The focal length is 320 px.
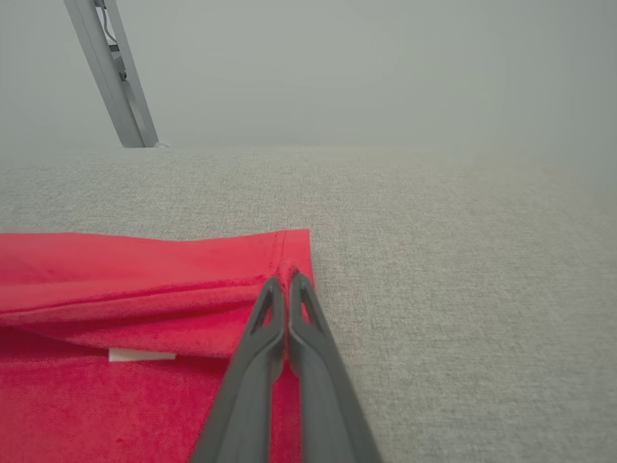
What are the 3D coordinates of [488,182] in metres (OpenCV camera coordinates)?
(0.136, -0.036, 0.255)

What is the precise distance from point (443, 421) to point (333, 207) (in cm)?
13.9

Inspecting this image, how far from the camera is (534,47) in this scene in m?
0.49

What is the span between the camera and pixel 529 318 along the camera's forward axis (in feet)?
0.50

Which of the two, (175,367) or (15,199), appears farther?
(15,199)

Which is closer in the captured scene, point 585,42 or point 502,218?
point 502,218

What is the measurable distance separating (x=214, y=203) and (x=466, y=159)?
0.710 ft

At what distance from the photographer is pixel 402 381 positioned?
124 mm

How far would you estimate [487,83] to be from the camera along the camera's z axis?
20.77 inches

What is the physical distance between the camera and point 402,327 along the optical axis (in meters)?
0.14

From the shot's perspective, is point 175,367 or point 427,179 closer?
point 175,367

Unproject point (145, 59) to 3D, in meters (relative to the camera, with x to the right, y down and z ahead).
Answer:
(-0.264, -0.278, 0.509)

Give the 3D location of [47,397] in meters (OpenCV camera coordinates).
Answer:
(-0.097, 0.062, 0.103)

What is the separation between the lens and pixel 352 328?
0.14 meters

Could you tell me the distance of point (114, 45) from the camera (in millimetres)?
497

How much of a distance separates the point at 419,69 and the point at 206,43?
1.077 feet

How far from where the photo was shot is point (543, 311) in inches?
6.10

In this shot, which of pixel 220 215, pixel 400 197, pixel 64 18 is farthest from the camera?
pixel 64 18

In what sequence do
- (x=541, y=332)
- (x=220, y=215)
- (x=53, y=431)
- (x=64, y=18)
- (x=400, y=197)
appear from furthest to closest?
1. (x=64, y=18)
2. (x=400, y=197)
3. (x=220, y=215)
4. (x=541, y=332)
5. (x=53, y=431)

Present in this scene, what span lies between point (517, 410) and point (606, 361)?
0.05 m

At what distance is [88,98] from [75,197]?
1.406 feet

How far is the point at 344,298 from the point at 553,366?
0.09 metres

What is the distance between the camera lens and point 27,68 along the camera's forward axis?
1.632ft
